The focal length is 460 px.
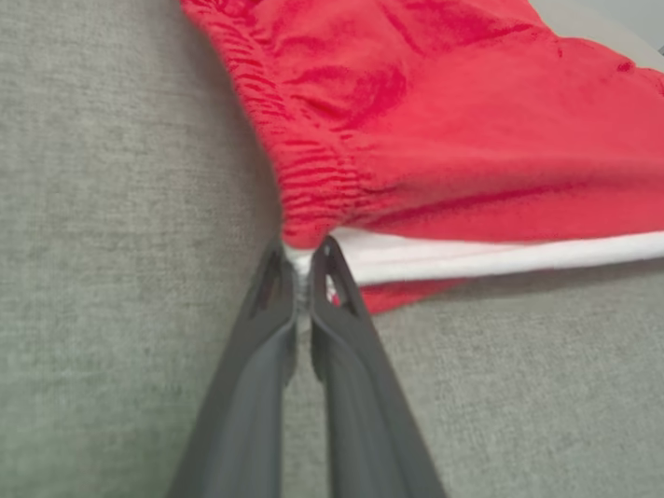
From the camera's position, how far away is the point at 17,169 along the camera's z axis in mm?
104

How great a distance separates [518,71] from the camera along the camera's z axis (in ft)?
0.719

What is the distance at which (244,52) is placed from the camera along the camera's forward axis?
5.26 inches

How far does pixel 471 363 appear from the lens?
0.446ft

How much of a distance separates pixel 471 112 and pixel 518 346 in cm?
9.4

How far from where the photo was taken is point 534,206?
0.539 feet

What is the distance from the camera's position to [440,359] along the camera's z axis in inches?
5.18

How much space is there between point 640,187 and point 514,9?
138 millimetres

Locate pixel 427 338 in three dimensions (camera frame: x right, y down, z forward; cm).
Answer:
(2.7, 2.5, 13.3)

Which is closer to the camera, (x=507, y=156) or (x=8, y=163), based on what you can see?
(x=8, y=163)

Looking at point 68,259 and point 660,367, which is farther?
point 660,367

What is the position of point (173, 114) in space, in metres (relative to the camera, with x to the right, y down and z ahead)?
(-0.046, -0.040, 0.130)

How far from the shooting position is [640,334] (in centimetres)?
17.9

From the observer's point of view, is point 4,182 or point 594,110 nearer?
point 4,182

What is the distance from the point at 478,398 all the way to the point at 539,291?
2.01 inches

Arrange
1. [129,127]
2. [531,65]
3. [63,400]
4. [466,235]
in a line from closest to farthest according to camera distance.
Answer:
[63,400] → [129,127] → [466,235] → [531,65]

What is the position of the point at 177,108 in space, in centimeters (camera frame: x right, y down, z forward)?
(-4.6, -4.2, 13.1)

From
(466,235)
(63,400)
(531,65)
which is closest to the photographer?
(63,400)

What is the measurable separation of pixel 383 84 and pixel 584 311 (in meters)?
0.109

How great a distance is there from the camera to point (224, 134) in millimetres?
134

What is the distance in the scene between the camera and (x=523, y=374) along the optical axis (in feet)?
0.472

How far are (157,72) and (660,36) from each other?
4.040 feet

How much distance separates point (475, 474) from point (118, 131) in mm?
130
